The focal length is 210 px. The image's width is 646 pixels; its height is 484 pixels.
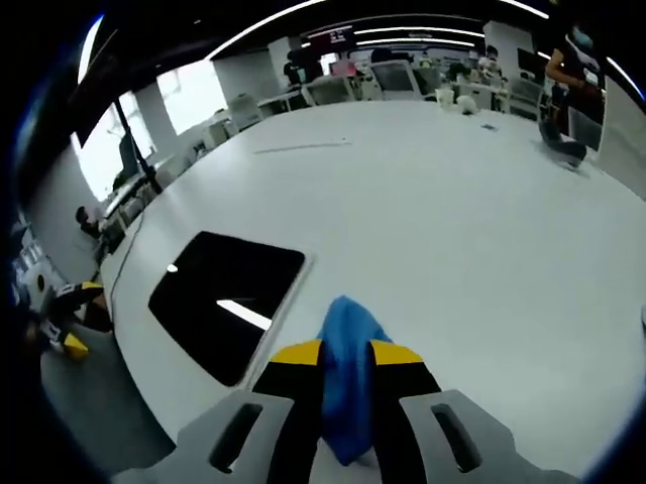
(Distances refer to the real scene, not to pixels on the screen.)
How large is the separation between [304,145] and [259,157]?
122mm

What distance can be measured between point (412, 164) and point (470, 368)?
0.304 metres

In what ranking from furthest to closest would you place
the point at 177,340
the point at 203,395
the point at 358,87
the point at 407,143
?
1. the point at 358,87
2. the point at 407,143
3. the point at 177,340
4. the point at 203,395

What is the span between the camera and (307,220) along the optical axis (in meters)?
0.267

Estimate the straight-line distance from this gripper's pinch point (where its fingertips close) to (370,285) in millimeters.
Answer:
65

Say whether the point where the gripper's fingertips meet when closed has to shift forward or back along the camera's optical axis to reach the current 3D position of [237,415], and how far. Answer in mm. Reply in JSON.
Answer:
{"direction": "back", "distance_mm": 84}

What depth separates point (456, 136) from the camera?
39.2cm

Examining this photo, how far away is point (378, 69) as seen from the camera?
1.301 meters

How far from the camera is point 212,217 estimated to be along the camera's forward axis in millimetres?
337

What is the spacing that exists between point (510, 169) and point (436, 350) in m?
0.352

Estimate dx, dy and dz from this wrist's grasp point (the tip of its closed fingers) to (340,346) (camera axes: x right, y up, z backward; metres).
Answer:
(-0.008, -0.012, -0.008)

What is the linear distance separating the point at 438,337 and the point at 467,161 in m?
0.316

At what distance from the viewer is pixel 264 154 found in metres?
0.508

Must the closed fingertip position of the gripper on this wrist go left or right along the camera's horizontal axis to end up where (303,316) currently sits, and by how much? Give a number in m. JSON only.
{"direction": "left", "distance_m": 0.039}

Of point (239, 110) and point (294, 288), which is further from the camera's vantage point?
point (239, 110)

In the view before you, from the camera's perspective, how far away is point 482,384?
104 mm

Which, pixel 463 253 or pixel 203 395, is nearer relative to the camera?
pixel 203 395

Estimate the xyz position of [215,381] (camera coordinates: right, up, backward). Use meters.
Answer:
(-0.108, -0.120, -0.142)

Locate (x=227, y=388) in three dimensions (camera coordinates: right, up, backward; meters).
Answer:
(-0.091, -0.119, -0.135)

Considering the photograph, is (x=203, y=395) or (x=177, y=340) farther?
(x=177, y=340)

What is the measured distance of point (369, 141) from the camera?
42.0 cm

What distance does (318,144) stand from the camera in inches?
18.23

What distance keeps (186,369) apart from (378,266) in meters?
0.223

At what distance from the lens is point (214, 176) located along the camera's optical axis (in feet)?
1.626

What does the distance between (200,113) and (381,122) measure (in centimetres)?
533.7

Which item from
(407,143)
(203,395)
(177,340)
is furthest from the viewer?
(407,143)

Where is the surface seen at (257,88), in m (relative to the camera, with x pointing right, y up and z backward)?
(-2.165, 4.452, -4.452)
